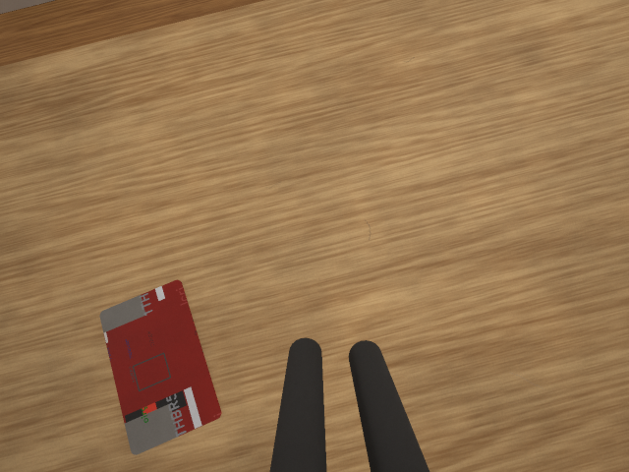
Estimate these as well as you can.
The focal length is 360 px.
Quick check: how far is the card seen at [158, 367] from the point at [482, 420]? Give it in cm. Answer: 18.6 cm
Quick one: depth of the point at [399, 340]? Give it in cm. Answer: 21.1 cm
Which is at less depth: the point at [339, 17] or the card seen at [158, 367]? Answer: the card seen at [158, 367]
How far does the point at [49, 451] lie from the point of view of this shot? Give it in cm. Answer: 20.6 cm
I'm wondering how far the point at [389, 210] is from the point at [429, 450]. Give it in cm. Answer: 13.8 cm
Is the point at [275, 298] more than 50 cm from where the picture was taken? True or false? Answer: false
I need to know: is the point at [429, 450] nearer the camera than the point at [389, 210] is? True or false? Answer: true
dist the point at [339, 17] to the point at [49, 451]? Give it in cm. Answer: 34.7 cm
